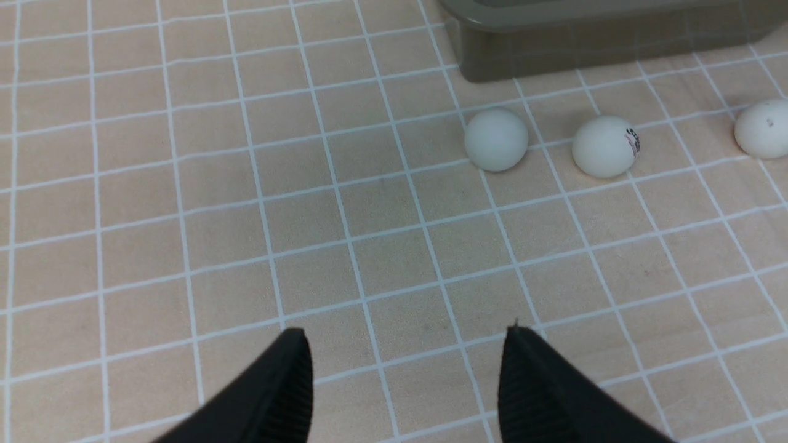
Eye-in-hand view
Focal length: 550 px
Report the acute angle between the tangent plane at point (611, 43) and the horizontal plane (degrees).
74
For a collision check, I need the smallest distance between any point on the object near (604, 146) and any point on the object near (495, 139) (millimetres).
32
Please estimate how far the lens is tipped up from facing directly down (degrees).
26
